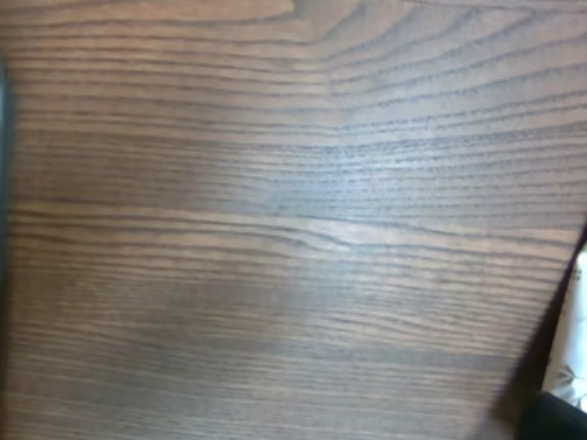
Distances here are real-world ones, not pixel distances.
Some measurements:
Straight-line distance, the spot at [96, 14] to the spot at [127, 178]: 3.8in.
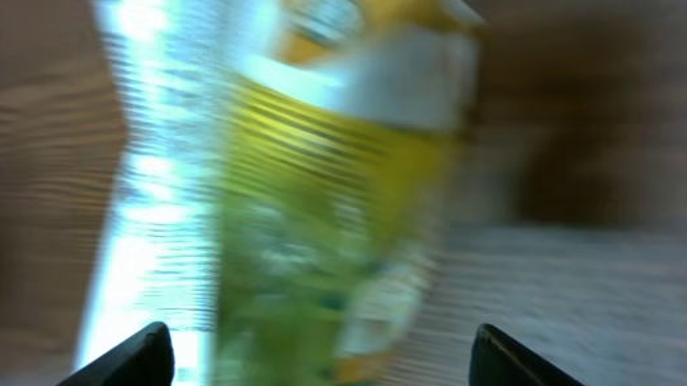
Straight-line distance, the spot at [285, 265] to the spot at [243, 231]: 0.5in.
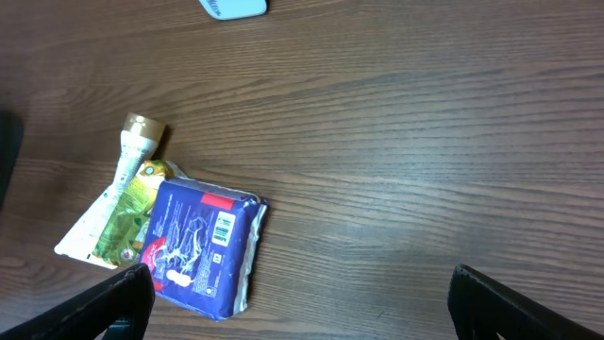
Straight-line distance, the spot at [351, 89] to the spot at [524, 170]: 7.6in.
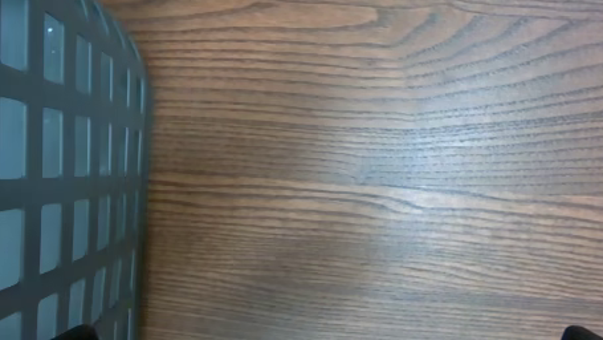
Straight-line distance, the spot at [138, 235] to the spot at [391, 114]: 7.7in.
